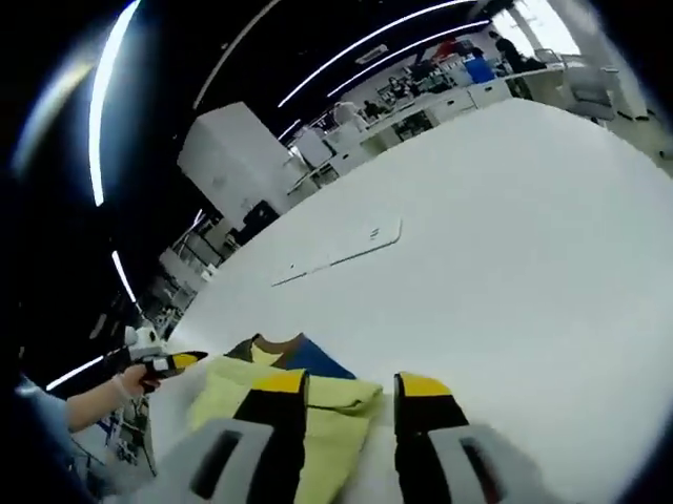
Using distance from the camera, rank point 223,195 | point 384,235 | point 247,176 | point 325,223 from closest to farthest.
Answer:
point 384,235 < point 325,223 < point 247,176 < point 223,195

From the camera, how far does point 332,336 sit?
232 mm

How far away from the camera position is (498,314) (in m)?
0.133

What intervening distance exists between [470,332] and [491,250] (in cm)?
8.5

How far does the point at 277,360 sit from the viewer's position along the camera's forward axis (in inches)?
9.80

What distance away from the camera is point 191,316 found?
1.031 metres

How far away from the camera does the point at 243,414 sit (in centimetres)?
6.3

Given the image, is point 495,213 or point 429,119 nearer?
point 495,213

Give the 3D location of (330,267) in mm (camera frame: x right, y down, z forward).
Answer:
(-29, -4, 354)

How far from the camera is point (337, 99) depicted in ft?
15.913

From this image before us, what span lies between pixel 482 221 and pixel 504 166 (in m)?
0.134

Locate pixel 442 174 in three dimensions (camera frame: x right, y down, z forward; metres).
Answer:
(0.166, -0.169, 0.343)

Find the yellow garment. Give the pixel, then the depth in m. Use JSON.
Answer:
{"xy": [315, 415], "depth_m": 0.150}

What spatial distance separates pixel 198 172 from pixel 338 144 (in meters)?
2.186

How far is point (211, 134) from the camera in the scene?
6.746 feet

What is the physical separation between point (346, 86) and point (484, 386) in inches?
266.78

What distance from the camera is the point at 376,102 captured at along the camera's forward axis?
4.617m

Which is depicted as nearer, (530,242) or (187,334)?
(530,242)
